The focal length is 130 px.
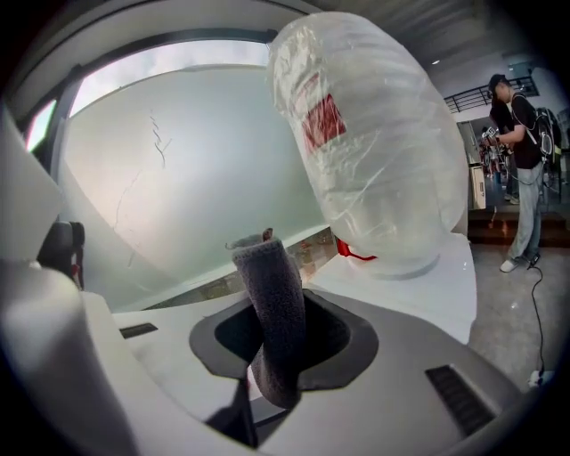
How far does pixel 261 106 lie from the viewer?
0.640m

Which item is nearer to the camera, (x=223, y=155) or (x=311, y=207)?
(x=223, y=155)

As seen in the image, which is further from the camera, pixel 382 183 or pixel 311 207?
pixel 311 207

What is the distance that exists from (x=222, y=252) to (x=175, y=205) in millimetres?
297

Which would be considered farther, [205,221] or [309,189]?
[309,189]

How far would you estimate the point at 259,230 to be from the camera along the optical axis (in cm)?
66.3

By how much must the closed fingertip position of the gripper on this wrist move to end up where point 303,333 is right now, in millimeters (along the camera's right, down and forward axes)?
(18, 16, -34)

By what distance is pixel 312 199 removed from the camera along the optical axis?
810 mm

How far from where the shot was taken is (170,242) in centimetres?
47.8

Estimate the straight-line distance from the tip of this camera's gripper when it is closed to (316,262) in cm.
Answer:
90.4

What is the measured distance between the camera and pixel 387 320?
124 mm

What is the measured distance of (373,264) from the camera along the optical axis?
0.690 feet

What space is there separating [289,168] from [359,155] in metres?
0.649

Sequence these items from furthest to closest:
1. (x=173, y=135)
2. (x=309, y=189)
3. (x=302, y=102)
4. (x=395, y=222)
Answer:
(x=309, y=189)
(x=173, y=135)
(x=302, y=102)
(x=395, y=222)

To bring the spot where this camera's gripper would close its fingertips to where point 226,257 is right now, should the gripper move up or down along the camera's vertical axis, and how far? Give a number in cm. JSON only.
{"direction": "down", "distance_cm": 9.8}

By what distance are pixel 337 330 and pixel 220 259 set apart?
62.5 centimetres

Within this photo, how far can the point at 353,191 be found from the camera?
6.33 inches

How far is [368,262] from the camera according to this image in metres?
0.221

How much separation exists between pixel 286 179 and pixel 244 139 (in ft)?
1.015

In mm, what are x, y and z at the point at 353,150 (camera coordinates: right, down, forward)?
(79, -89, 139)

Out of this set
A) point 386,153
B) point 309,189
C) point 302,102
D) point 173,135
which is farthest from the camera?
point 309,189

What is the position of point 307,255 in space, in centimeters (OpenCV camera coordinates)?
(15.1, 20.9, 93.1)

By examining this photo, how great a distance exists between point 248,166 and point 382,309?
27.88 inches

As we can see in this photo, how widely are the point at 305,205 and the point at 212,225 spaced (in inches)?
20.34

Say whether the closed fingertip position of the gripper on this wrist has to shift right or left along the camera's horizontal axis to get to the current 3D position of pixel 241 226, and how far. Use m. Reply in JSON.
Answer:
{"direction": "left", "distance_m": 0.205}

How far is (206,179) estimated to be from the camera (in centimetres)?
54.1

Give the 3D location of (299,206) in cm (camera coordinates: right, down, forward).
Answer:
(7.7, -11.3, 76.8)
